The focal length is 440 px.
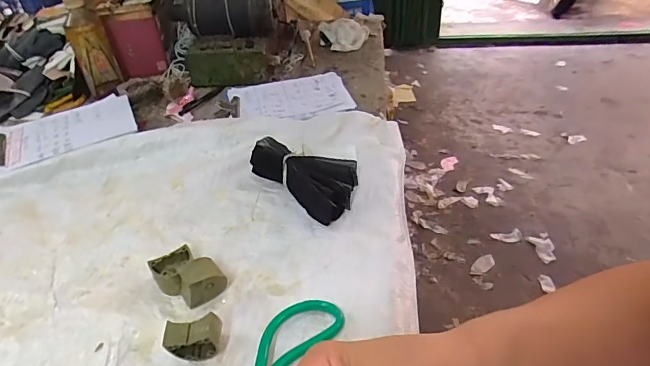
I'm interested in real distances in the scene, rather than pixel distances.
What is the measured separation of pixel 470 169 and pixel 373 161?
115.9 centimetres

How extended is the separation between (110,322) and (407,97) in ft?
6.049

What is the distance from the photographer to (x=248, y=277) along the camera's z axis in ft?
1.552

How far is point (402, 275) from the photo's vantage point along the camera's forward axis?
47.0cm

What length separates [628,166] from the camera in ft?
5.573

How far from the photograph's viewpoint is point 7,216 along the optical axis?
53.0cm

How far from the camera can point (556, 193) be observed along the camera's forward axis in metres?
1.579

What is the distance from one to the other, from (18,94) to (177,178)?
457 millimetres

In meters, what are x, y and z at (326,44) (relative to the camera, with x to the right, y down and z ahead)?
(0.003, -0.288, 0.905)

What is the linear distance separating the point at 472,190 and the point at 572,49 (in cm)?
147.7

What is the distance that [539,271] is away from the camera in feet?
4.314

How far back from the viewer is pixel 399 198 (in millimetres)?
557

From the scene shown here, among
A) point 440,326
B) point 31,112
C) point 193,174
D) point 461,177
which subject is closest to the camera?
point 193,174

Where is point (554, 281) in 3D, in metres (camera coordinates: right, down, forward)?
(0.659, 0.283, 1.299)

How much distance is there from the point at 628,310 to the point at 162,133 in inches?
22.52

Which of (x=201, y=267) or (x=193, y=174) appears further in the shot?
(x=193, y=174)

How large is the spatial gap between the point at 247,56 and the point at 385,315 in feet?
1.730

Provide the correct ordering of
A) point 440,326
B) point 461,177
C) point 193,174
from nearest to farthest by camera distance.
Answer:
point 193,174
point 440,326
point 461,177

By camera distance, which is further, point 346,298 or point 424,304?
point 424,304

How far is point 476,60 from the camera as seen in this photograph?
2.342 m

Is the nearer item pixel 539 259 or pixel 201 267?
pixel 201 267

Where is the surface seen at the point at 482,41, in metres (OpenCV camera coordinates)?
(0.891, -0.808, 2.518)

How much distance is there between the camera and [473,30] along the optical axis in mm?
2550
